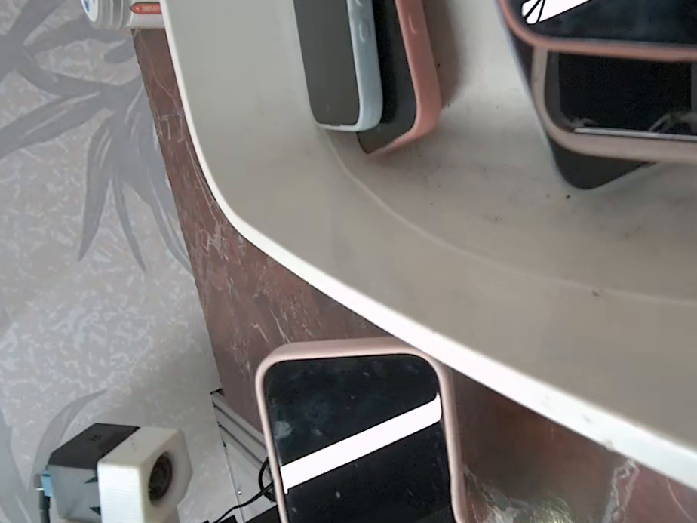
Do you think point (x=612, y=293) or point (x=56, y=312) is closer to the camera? Point (x=612, y=293)
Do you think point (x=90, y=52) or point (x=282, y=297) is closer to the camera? Point (x=282, y=297)
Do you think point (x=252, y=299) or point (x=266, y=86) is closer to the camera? Point (x=266, y=86)
